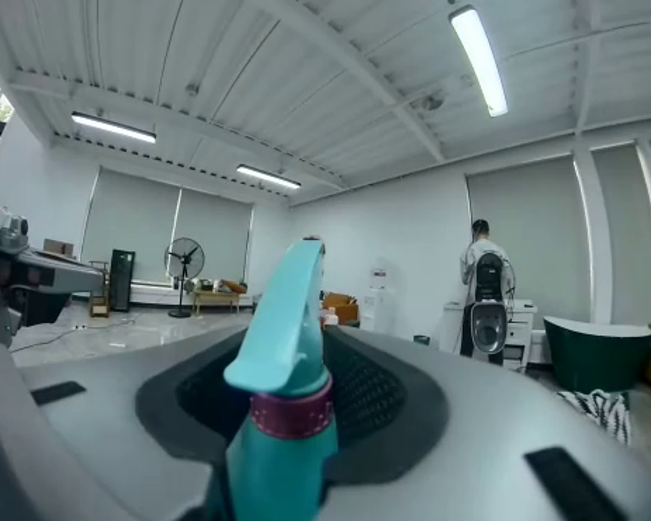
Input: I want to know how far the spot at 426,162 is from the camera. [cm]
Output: About 280.5 centimeters
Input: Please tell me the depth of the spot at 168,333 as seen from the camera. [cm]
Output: About 237.7 centimeters
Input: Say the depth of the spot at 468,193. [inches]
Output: About 104.5 inches
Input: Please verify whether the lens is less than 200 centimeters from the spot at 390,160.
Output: No
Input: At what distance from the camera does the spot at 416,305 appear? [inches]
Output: About 120.4 inches
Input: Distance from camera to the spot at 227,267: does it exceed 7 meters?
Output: No
